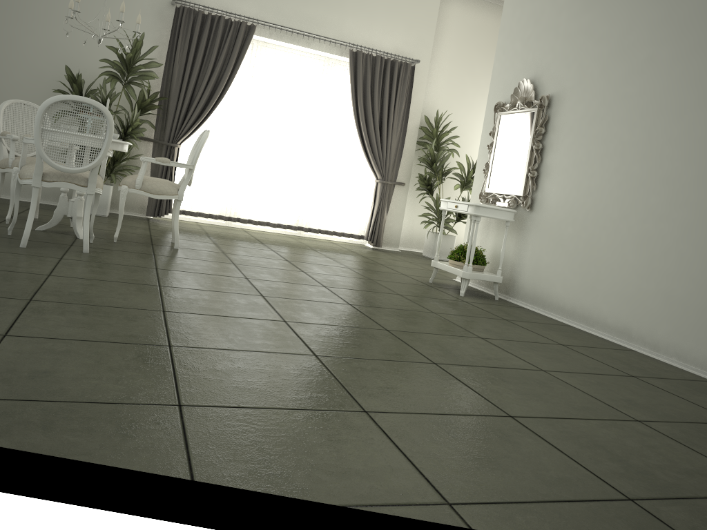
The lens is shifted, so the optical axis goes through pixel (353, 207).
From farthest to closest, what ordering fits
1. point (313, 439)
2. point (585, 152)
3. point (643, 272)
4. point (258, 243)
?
point (258, 243), point (585, 152), point (643, 272), point (313, 439)

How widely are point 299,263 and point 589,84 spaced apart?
2.91 m

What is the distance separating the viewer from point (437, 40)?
29.5 feet

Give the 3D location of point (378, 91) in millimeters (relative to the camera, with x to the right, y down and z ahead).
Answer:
(339, -1562, 8205)

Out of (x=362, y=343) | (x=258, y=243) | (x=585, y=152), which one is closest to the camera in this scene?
(x=362, y=343)

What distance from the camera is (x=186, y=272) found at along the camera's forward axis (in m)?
4.14

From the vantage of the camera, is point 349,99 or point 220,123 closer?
point 220,123

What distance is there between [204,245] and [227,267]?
1.19 meters

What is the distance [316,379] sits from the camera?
7.59ft

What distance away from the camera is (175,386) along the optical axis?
200 cm

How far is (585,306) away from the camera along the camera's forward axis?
14.9 feet

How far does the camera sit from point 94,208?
15.5ft

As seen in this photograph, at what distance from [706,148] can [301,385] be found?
9.87ft

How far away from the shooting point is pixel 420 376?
259 cm

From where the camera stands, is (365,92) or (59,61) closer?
(59,61)

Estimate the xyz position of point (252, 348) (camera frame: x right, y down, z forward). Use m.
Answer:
(-0.43, 0.60, 2.60)

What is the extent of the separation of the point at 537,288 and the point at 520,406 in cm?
282

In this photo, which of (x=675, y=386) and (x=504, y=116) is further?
(x=504, y=116)

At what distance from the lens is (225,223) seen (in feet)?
26.6

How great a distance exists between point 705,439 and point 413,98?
22.0ft

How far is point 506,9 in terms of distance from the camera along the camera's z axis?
618 centimetres

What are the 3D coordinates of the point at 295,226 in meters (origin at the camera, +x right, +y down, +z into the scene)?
(-0.76, 0.26, 8.07)

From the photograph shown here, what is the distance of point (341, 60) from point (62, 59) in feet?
11.2
